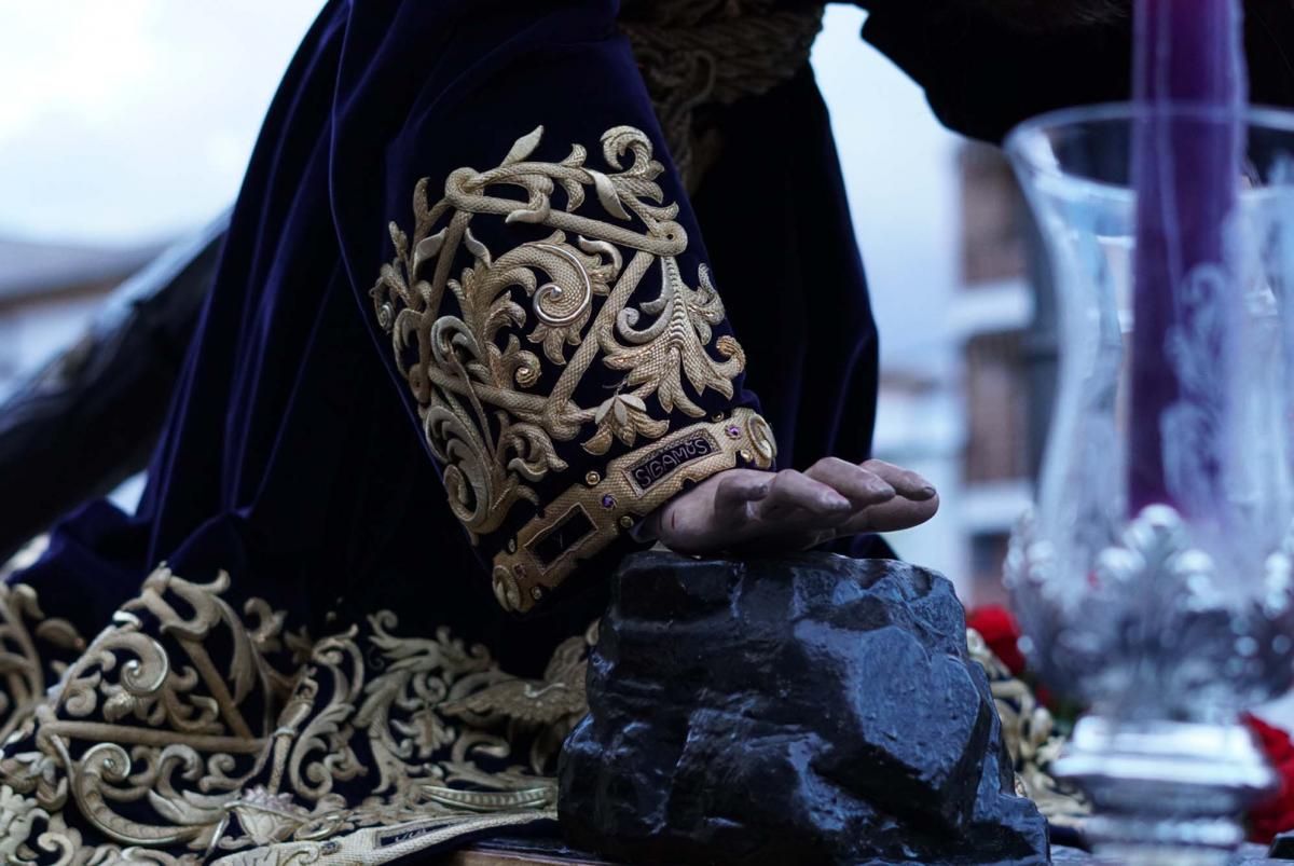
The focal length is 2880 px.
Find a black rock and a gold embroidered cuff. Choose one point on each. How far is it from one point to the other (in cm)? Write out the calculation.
Black rock: pixel (788, 719), depth ~ 154.1 cm
Gold embroidered cuff: pixel (621, 503), depth ~ 164.1 cm
Offset in the image plane ~ 14.5 cm
Depth offset = 164.1 - 154.1 = 10.0 cm
Distance = sqrt(offset in the image plane**2 + depth offset**2) = sqrt(14.5**2 + 10.0**2) = 17.6 cm
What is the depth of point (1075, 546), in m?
1.214
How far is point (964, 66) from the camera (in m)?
2.134
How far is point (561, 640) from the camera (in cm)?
192.2
